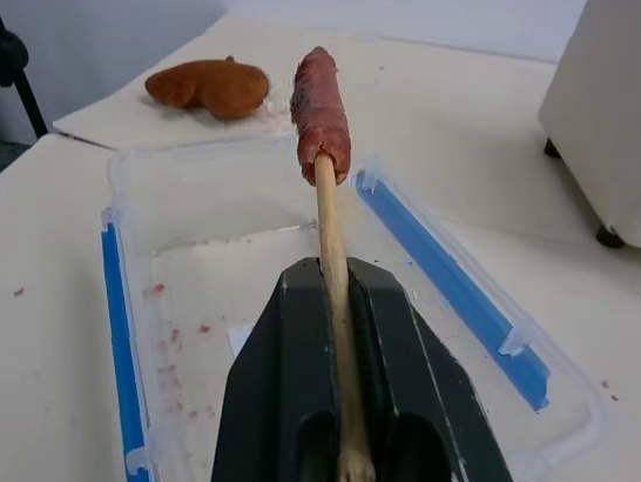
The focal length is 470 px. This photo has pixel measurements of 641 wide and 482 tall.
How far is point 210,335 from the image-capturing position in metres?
0.225

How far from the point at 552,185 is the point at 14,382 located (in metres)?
0.372

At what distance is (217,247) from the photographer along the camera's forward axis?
0.272m

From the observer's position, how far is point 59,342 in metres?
0.217

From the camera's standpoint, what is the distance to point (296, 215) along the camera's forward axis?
0.963 feet

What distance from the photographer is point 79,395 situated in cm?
19.6

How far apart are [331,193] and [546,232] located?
0.252 meters

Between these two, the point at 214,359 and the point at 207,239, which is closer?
the point at 214,359

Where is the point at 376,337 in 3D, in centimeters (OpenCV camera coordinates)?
(0.8, 1.4, 6.8)

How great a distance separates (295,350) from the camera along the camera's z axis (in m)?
0.065

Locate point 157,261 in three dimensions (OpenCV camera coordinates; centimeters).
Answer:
(-9.2, 1.1, 25.6)

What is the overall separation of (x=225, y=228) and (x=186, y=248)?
0.028 metres

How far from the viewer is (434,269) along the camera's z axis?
0.268 metres

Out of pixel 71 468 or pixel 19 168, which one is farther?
pixel 19 168

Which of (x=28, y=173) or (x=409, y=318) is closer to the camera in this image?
(x=409, y=318)

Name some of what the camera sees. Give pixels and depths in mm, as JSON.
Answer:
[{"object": "thin pale wooden skewer", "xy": [334, 269], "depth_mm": 86}]

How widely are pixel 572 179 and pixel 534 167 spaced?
0.029 metres

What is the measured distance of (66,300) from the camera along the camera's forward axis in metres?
0.237
